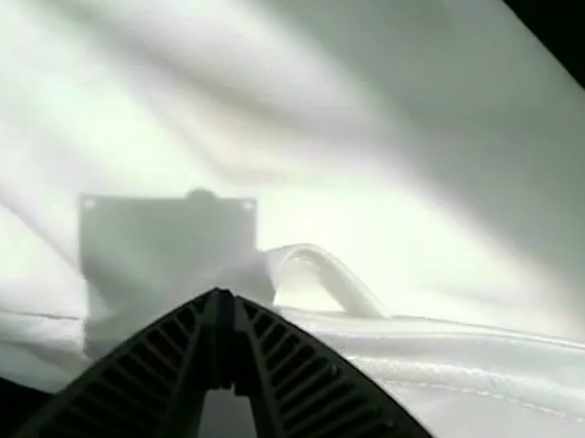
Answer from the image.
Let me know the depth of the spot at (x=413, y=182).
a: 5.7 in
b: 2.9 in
a
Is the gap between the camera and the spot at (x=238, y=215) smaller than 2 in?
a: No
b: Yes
a
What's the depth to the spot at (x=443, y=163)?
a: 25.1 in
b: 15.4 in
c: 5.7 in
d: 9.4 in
c
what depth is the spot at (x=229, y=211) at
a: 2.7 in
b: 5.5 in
b
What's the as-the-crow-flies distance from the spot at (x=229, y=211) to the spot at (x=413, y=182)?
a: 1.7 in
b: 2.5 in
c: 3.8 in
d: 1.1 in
a
